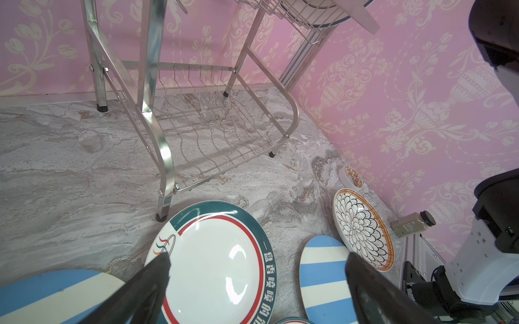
Query: Give me the side offset to the green-rimmed plate at (213, 240), measured from the fingertips.
(A) right: 3 inches
(B) left: 3 inches
Result: (B) left: 3 inches
Query: Side offset from my fingertips to the dish rack at (235, 132)?
(A) right: 2 inches
(B) left: 2 inches
Result: (B) left: 2 inches
Query: How far does the hand need to go straight ahead to be even with the dish rack at (235, 132)?
(A) 16 inches
(B) 8 inches
(C) 34 inches
Result: (A) 16 inches
